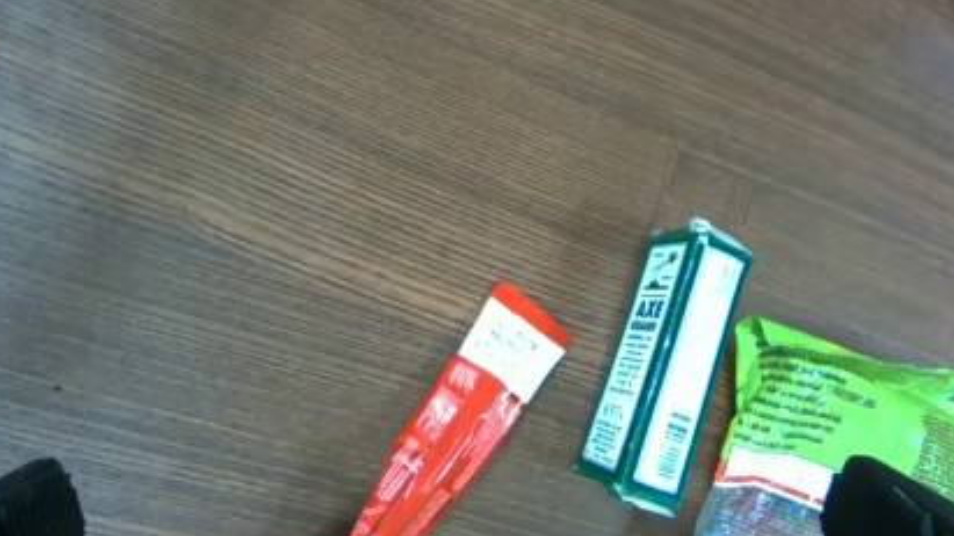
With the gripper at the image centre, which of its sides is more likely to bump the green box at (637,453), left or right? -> right
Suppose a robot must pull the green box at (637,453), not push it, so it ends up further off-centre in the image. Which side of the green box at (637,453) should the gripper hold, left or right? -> right
